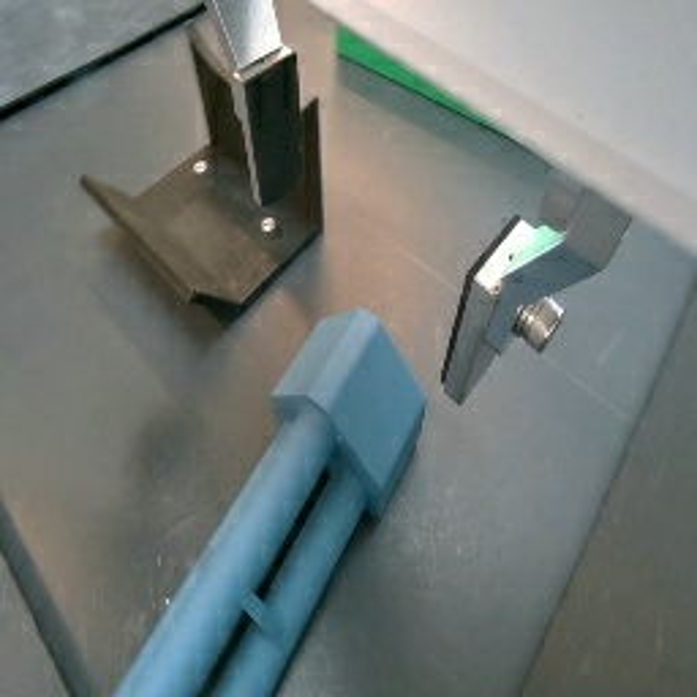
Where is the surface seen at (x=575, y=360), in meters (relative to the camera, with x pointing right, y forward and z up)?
(0.138, 0.248, -0.005)

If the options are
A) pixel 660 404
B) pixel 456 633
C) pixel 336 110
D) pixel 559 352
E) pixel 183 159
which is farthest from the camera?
pixel 336 110

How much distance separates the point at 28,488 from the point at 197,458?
87mm

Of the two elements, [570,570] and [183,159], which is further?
[183,159]

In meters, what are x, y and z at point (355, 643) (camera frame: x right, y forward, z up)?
(0.006, 0.183, -0.096)

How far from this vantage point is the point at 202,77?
0.302 meters

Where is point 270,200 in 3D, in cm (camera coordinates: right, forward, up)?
(-2.8, 17.2, 4.5)

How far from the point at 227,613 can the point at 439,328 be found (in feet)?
0.562

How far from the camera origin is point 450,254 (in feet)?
0.951

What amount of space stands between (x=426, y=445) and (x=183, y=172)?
0.237m

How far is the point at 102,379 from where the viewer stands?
248 mm

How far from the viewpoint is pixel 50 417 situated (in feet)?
0.775

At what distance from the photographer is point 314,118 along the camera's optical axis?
24.7cm

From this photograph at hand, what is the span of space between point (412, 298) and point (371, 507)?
0.368 ft

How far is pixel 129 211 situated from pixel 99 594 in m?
0.174

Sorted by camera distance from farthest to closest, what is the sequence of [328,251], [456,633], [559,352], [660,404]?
[328,251] → [559,352] → [660,404] → [456,633]

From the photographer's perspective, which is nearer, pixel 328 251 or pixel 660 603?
pixel 660 603

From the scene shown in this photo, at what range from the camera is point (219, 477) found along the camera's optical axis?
0.219 metres

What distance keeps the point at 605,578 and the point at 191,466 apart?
196mm

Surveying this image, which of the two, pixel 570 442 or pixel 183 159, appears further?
pixel 183 159

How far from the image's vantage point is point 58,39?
39.1cm

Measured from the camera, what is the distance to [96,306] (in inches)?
10.78

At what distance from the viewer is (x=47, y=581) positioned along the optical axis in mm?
197
